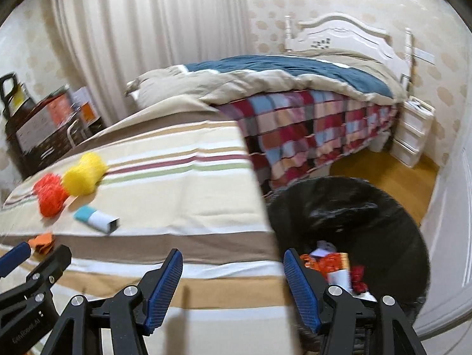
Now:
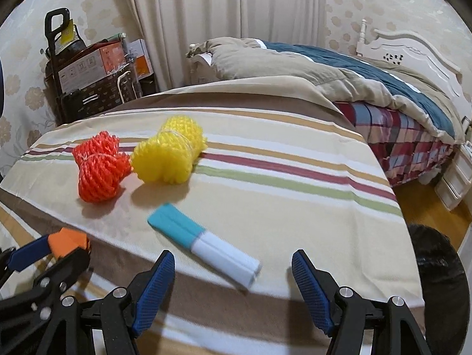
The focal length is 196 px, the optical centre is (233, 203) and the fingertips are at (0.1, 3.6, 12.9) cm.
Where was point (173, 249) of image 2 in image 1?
[82, 225]
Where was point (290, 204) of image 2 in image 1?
[148, 185]
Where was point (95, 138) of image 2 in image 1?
[44, 178]
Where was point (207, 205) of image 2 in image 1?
[102, 200]
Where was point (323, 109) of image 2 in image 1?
[200, 113]
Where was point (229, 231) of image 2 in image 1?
[109, 209]
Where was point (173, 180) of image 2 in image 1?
[87, 191]
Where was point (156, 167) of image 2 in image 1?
[76, 186]
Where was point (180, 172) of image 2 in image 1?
[89, 186]
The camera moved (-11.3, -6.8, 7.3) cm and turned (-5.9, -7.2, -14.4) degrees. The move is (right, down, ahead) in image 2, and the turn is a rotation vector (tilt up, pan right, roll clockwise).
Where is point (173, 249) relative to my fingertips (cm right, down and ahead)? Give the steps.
In image 1: (82, 225)
Lens distortion: too large to triangulate
Depth by eye ≈ 13.3 cm
Right of the camera ≈ -4.4 cm
Down from the camera ≈ 3.3 cm
From the fingertips = (right, down, depth) − fingertips = (-4.4, 3.3, 13.3) − (0.1, 3.6, 12.9) = (-4.5, -0.3, 0.4) cm
Is that point where the fingertips would close? maybe
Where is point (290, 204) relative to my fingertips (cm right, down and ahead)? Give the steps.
In image 1: (148, 185)
Lens distortion: too large to triangulate
Depth by eye ≈ 15.5 cm
Right of the camera ≈ 4.7 cm
Down from the camera ≈ 0.1 cm
From the fingertips = (right, down, depth) − fingertips = (4.7, 0.1, 15.5) − (0.1, 3.6, 12.9) = (4.6, -3.5, 2.6) cm
Is that point where the fingertips would close? no
